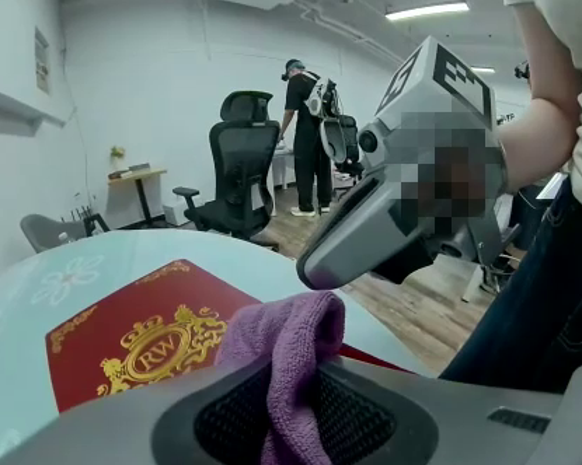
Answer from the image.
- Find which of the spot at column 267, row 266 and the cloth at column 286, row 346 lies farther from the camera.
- The spot at column 267, row 266
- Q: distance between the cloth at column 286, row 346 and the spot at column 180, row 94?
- 300 cm
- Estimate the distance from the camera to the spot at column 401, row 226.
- 11 cm
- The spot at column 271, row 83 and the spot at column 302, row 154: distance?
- 158 cm
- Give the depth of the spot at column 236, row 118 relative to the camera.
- 101 cm
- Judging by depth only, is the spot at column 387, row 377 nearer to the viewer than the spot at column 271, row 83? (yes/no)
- Yes
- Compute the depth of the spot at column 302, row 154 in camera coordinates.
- 222 cm
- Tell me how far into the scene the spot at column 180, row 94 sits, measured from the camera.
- 216 cm
